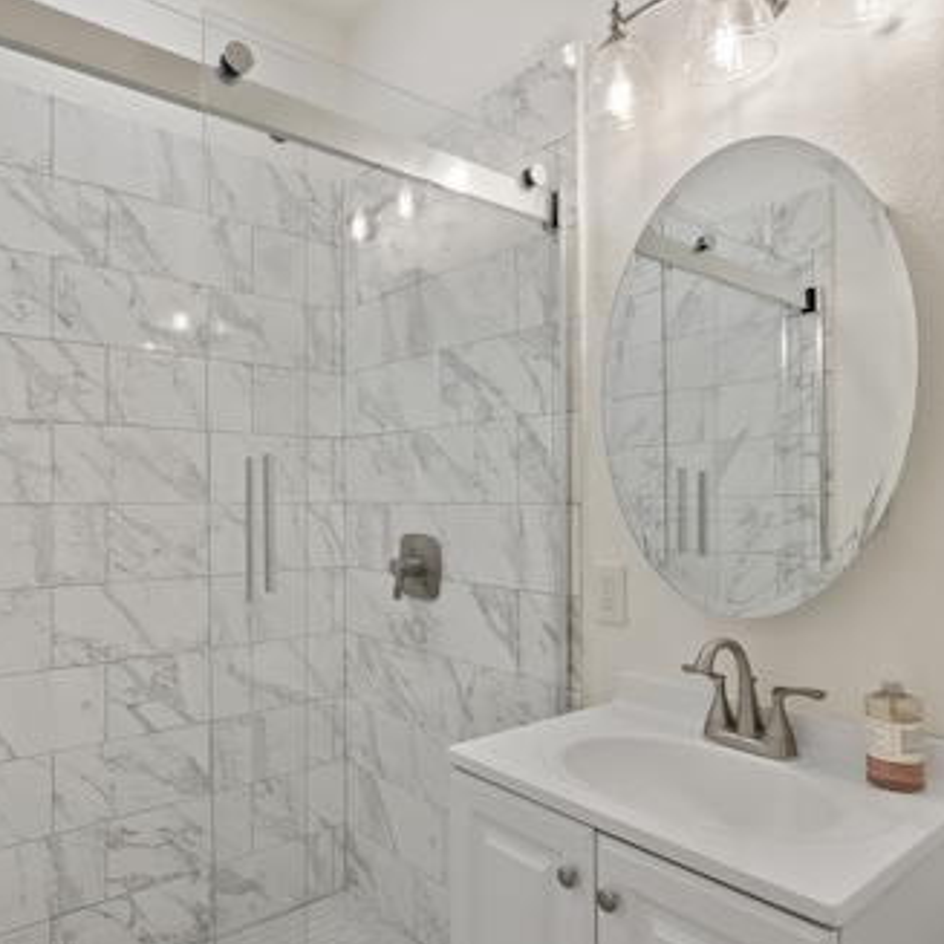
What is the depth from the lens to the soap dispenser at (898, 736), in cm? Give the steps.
Edge pixels: (893, 681), (895, 791)
Physical size across the line of sight ≈ 16.2 cm
Size in the image = √((895 - 893)² + (791 - 681)²) = 110 px
Focal length ≈ 740 px
Depth = focal length · physical size / size in the image = 740 · 16.2 / 110 = 109.0 cm
